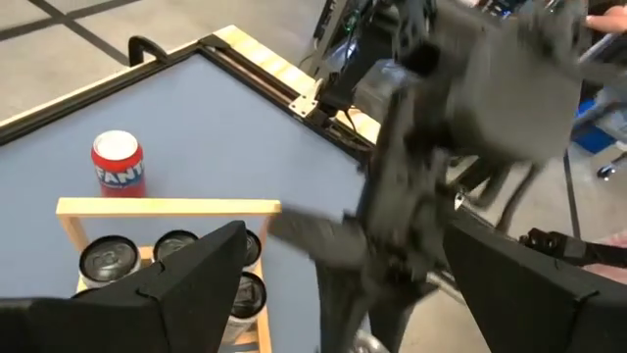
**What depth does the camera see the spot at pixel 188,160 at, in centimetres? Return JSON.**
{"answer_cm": 63.2}

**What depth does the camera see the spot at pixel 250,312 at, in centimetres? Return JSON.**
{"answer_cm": 35.5}

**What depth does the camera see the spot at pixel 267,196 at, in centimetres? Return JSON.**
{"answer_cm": 65.1}

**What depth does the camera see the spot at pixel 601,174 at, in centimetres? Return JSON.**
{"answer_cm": 354.3}

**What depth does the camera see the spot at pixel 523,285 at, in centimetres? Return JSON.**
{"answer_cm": 7.1}

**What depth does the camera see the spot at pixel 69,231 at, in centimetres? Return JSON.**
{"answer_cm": 36.1}

